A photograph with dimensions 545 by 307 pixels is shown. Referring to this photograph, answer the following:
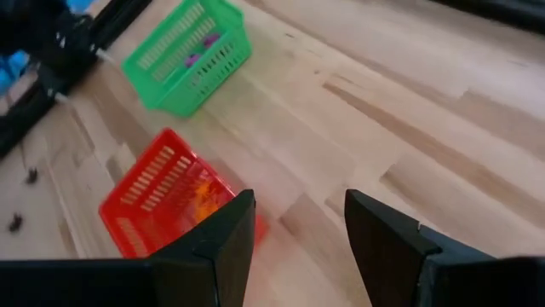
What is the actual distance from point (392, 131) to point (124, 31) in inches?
19.80

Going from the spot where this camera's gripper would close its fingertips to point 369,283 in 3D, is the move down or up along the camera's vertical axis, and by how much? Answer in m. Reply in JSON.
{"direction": "down", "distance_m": 0.022}

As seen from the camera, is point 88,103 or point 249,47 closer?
point 249,47

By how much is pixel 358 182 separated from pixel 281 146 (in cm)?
8.9

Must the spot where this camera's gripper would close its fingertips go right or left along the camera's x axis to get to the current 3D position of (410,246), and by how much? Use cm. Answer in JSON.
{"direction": "right", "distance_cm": 2.0}

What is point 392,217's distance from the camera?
78 mm

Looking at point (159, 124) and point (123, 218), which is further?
point (159, 124)

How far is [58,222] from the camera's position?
0.38m

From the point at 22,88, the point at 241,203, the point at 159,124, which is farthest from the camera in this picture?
the point at 22,88

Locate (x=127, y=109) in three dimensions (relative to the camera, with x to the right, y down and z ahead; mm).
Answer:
(-229, -66, 417)

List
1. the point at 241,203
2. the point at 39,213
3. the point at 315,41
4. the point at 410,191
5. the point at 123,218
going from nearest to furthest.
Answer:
the point at 241,203, the point at 410,191, the point at 123,218, the point at 315,41, the point at 39,213

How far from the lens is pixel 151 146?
0.938ft

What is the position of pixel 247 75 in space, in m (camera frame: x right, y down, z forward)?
(-0.039, -0.098, 0.350)

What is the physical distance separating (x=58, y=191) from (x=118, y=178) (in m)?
0.12

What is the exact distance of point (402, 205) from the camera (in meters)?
0.23

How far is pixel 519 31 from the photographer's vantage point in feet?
0.80

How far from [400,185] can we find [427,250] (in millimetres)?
190

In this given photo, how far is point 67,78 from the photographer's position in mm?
487

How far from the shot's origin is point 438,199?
221 mm

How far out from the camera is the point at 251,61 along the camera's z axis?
1.164ft

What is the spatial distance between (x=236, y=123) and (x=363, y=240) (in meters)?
0.26

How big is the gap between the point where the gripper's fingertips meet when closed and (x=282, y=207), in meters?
0.16

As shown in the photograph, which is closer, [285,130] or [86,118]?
[285,130]

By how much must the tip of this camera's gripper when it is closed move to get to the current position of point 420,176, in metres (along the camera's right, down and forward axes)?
(0.110, 0.002, 0.124)

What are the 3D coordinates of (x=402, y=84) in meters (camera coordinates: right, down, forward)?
(0.121, -0.066, 0.267)

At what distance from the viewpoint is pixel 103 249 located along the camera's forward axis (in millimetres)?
335

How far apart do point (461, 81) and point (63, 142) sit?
0.56 metres
